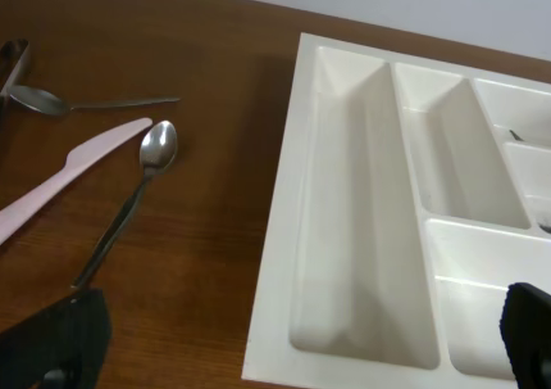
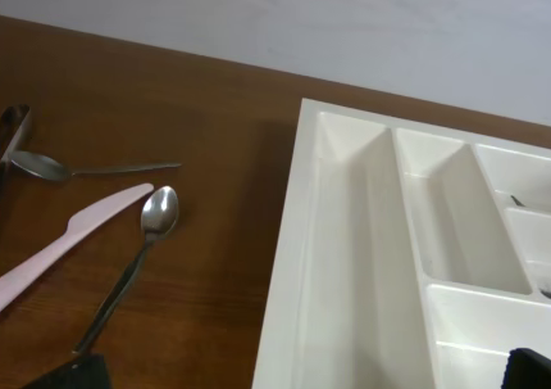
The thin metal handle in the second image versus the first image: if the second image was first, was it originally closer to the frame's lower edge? yes
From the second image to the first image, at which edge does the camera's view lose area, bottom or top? top
